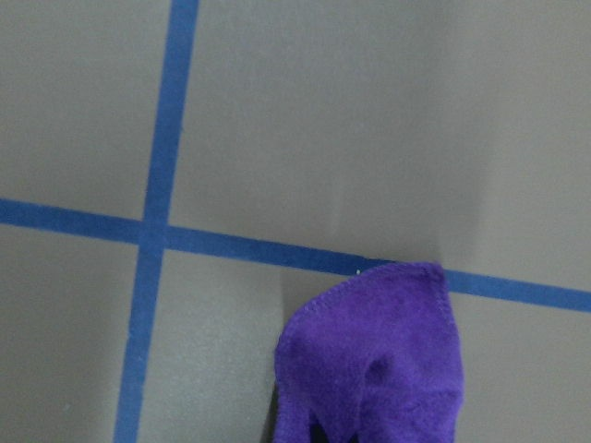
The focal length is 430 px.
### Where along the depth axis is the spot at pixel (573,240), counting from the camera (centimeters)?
About 19.7 centimeters

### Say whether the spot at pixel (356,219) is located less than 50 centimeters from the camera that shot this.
Yes

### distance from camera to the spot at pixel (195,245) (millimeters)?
About 176 millimeters

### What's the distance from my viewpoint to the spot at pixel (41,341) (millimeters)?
About 176 millimeters

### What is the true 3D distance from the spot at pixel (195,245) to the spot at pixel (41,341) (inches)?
About 3.0 inches

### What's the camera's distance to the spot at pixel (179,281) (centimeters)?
About 17.8 centimeters

